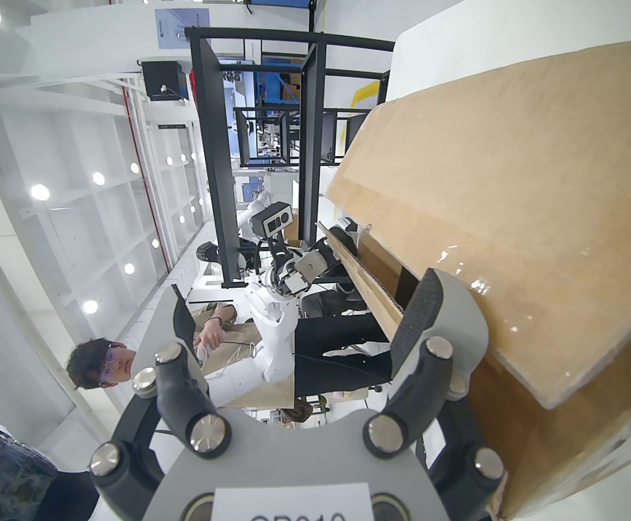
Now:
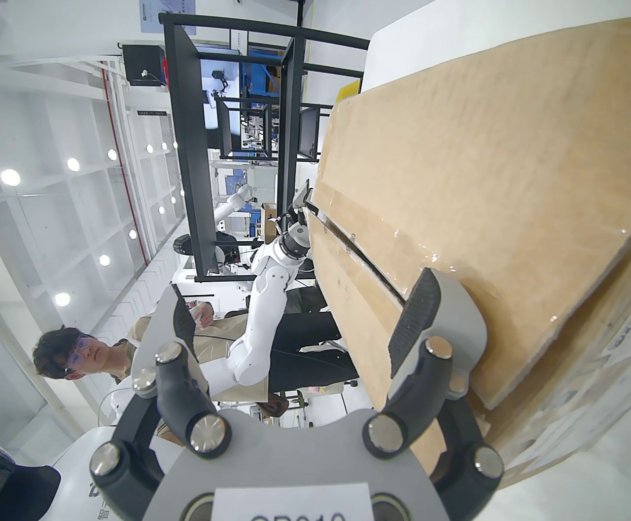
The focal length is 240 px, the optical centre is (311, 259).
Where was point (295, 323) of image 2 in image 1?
[317, 327]
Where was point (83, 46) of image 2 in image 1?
[104, 64]
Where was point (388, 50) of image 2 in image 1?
[415, 50]
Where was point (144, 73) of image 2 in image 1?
[163, 88]
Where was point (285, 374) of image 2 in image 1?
[310, 379]
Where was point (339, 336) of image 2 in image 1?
[366, 340]
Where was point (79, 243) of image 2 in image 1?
[105, 253]
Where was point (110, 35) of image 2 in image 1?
[129, 53]
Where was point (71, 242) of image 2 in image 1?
[98, 252]
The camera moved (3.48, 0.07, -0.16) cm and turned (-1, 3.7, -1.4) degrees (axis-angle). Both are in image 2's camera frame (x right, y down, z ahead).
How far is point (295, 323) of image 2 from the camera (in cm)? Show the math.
In image 1: (317, 327)
Lens distortion: small
Corrected for the turn = (317, 327) rotated by (1, -3.7, 1.4) degrees = (300, 322)
Disparity in x = 300 - 295 = 5 px, too small to triangulate
Estimated depth ≈ 101.3 cm
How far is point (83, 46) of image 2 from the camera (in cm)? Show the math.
In image 1: (104, 64)
Lens distortion: too large to triangulate
Estimated depth ≈ 267.1 cm
